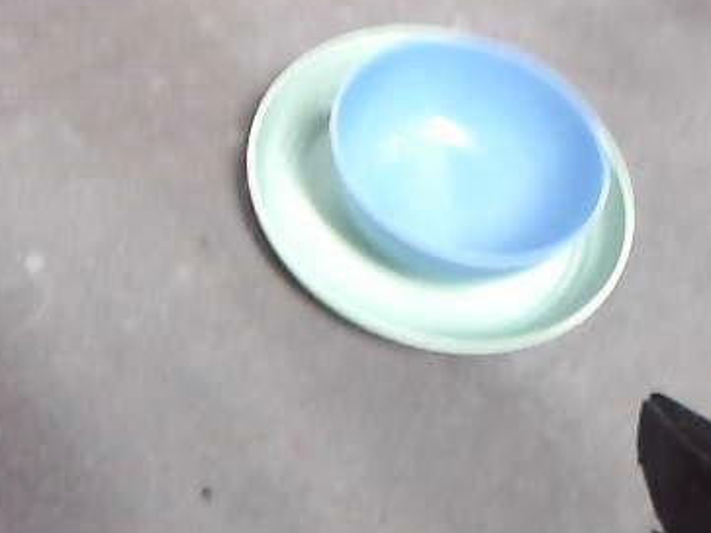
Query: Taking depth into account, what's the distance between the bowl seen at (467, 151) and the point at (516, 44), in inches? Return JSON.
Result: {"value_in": 4.2}
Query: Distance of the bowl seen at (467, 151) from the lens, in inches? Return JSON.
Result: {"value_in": 19.3}
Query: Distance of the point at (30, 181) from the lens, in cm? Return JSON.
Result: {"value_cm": 43.6}
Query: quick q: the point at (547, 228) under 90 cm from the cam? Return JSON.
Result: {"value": true}
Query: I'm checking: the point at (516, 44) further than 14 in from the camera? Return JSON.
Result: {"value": true}
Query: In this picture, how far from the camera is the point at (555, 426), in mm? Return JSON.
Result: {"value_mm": 421}
